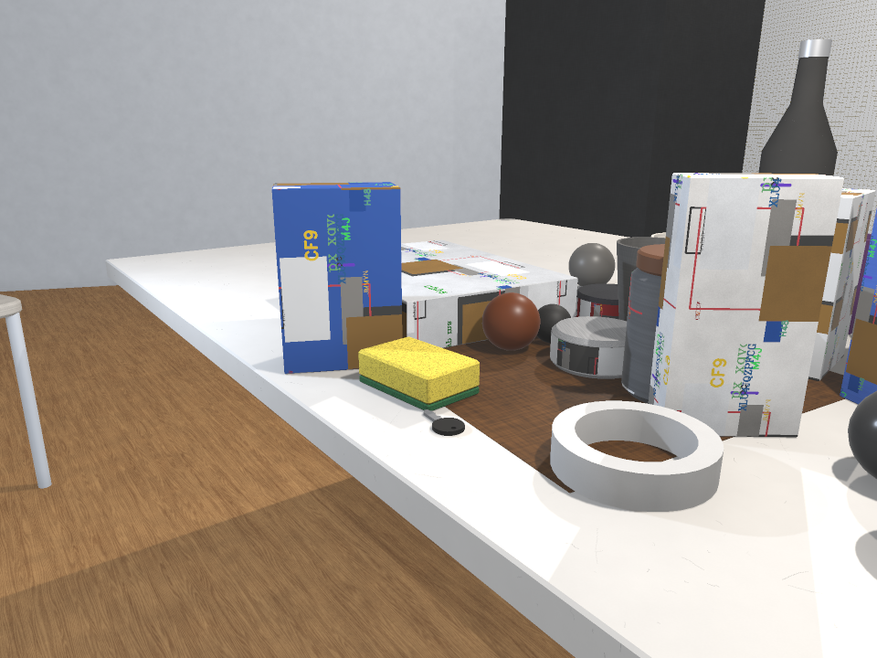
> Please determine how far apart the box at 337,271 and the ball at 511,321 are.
Roughly 16.8 cm
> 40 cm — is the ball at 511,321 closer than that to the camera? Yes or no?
No
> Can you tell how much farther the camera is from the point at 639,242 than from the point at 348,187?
Roughly 12.7 cm
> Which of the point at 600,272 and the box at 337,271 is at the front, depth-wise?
The box at 337,271
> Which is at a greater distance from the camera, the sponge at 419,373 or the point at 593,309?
The point at 593,309
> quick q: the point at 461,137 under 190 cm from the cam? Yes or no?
No
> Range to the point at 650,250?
Roughly 51.5 cm
